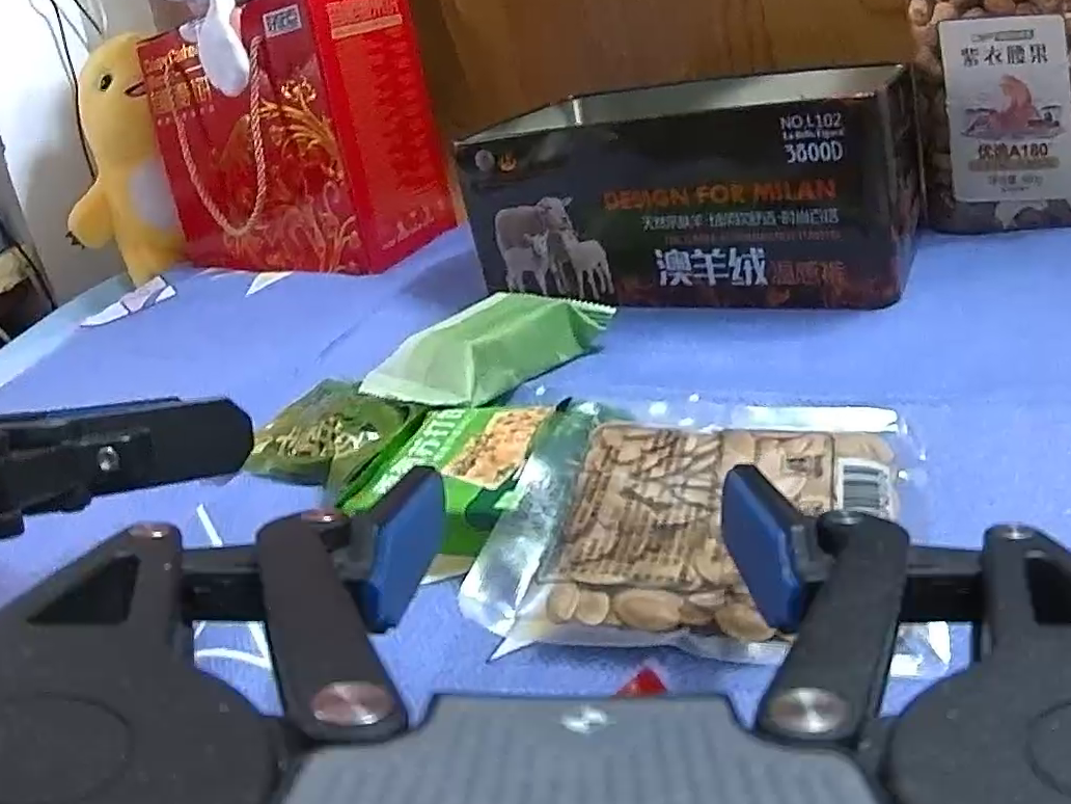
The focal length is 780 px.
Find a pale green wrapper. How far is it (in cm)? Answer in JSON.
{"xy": [487, 349], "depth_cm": 28.7}
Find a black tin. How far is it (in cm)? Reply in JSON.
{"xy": [694, 198], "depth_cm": 31.8}
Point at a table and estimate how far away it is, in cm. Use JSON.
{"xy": [1068, 380], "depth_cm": 21.0}
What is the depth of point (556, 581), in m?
0.177
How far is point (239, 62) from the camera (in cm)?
43.5
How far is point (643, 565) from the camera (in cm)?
17.4
